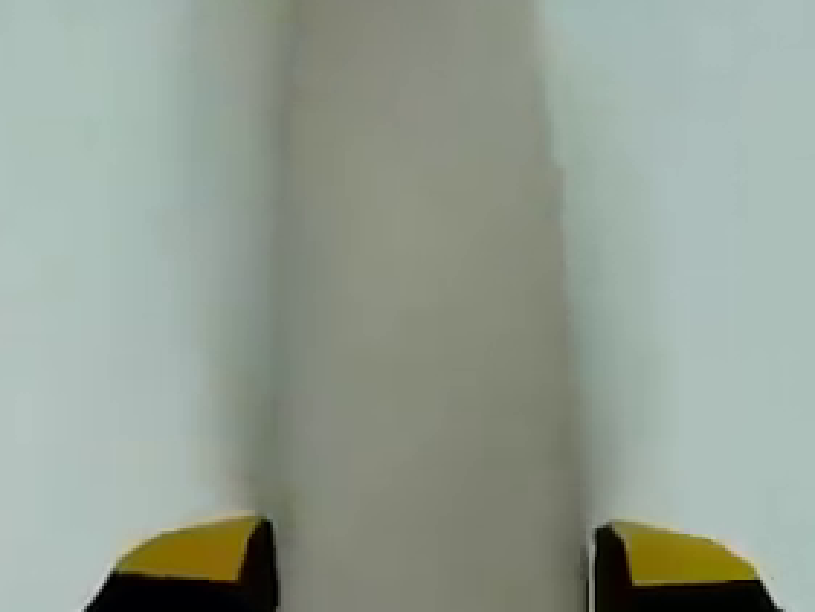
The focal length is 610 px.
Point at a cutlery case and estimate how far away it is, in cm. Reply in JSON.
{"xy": [413, 285], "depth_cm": 10.5}
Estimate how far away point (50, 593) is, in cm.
11.0
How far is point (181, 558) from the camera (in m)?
0.084
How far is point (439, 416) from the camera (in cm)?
9.7
